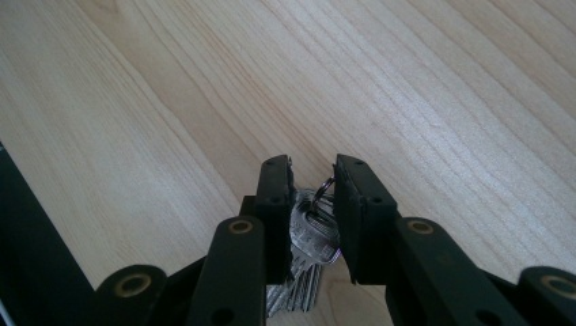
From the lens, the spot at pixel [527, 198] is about 111 millimetres away.
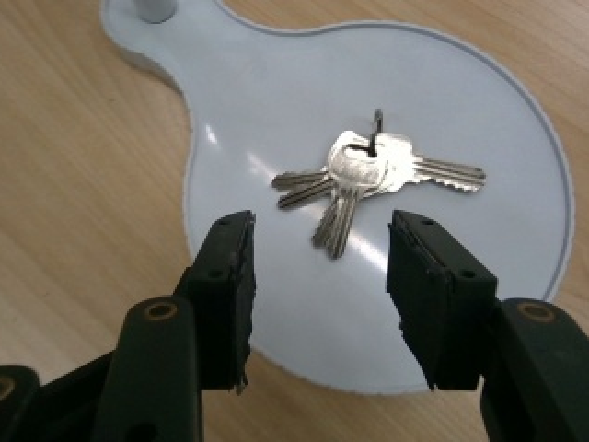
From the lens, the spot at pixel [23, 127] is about 205 millimetres away.
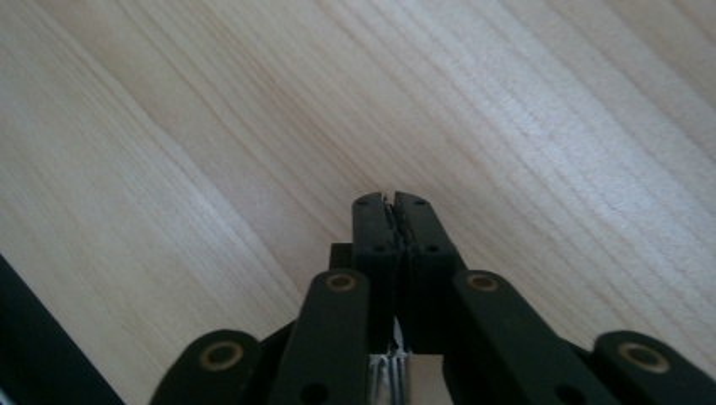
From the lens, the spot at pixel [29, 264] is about 145 millimetres away.
